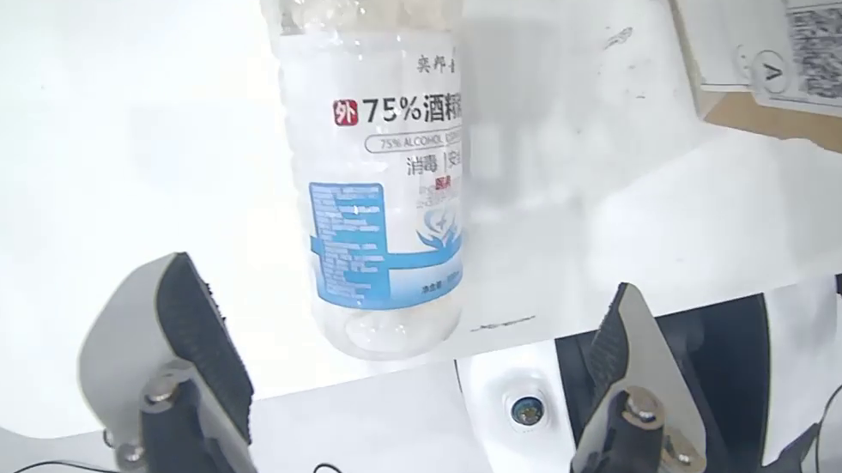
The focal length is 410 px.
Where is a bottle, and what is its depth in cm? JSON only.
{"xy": [364, 25], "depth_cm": 11.6}
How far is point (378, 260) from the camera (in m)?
0.137
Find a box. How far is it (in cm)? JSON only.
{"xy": [836, 143], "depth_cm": 12.0}
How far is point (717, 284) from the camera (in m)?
0.216
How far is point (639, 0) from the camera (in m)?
0.165
